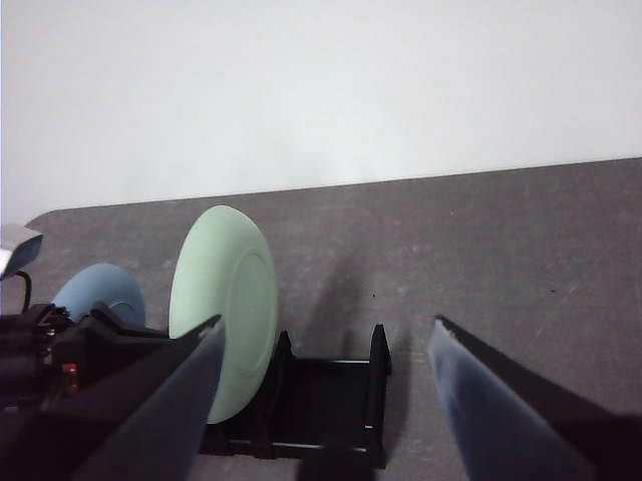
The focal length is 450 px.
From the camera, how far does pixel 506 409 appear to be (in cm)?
9.0

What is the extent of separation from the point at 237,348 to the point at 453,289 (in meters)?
0.34

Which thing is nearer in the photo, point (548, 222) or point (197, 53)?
point (548, 222)

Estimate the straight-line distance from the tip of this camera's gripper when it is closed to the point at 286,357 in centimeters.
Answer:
41.7

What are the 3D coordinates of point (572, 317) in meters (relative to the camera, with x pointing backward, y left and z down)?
(-0.537, -0.287, 0.092)

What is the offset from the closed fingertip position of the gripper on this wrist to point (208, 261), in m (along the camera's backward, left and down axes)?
(-0.221, 0.095, -0.009)

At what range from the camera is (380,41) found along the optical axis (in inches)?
27.90

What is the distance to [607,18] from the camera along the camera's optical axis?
0.64 meters

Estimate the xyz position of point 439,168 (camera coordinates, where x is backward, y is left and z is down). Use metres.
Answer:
(-0.823, -0.202, -0.128)

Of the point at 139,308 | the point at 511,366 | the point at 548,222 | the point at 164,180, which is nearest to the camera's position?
the point at 511,366

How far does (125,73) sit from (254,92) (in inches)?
9.17

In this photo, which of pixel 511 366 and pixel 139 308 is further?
pixel 139 308

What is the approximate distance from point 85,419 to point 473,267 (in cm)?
60.9

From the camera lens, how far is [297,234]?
2.535 feet

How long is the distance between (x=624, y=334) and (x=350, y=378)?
31.0 centimetres

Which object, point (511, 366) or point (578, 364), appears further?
point (578, 364)

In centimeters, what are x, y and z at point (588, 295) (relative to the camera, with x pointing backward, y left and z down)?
(-55.6, -31.7, 6.9)

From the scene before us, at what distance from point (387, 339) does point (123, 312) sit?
1.034ft

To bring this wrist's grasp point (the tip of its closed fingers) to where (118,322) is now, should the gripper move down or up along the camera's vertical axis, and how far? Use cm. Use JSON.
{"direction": "down", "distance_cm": 4.6}

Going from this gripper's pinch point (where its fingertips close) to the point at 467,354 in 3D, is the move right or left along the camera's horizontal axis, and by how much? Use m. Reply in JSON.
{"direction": "right", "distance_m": 0.032}

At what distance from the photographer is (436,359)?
0.12m

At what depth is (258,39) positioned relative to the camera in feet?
2.41

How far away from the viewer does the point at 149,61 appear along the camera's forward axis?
2.577 feet

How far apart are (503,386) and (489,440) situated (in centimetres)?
1.5

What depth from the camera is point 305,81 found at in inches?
30.12

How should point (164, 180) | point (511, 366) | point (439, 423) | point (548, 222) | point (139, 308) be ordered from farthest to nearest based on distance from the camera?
1. point (164, 180)
2. point (548, 222)
3. point (139, 308)
4. point (439, 423)
5. point (511, 366)

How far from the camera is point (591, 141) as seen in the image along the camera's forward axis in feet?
2.47
